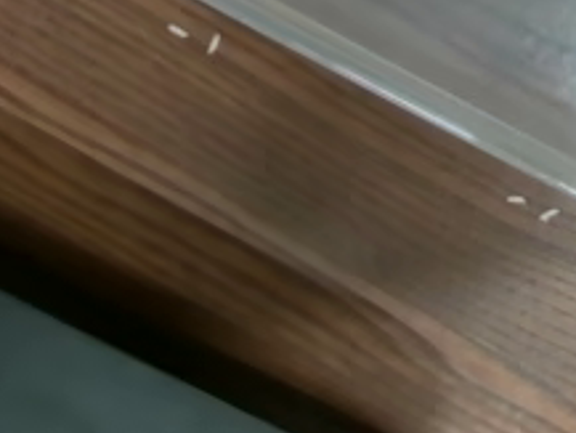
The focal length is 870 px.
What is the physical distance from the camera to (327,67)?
279 millimetres

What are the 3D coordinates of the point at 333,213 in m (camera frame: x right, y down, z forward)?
(0.016, -0.001, 0.289)

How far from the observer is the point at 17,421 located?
0.327 m

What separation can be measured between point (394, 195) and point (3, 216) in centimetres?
13.3

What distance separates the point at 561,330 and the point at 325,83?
4.45 inches

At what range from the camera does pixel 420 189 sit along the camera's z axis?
0.921 feet

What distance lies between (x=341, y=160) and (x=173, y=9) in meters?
0.071

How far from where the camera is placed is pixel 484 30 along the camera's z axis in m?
0.264

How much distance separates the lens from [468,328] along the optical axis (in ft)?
0.939

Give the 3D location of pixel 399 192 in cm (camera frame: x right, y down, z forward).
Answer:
(3.7, -0.8, 28.2)

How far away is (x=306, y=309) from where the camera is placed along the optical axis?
0.297 m

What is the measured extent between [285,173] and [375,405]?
86 mm

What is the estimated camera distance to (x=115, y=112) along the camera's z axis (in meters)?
0.298

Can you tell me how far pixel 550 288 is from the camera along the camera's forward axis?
0.910 ft

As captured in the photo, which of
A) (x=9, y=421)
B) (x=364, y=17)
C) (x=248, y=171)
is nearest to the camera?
(x=364, y=17)

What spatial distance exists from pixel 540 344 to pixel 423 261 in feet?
0.160

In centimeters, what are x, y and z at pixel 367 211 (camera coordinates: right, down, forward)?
(2.7, -0.2, 28.6)

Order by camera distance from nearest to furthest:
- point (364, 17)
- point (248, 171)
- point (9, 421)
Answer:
1. point (364, 17)
2. point (248, 171)
3. point (9, 421)

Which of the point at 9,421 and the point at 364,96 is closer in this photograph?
the point at 364,96

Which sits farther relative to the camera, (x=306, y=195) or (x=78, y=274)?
(x=78, y=274)

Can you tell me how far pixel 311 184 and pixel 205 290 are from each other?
0.053 m

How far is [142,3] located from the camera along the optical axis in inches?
11.38

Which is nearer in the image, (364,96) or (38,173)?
(364,96)
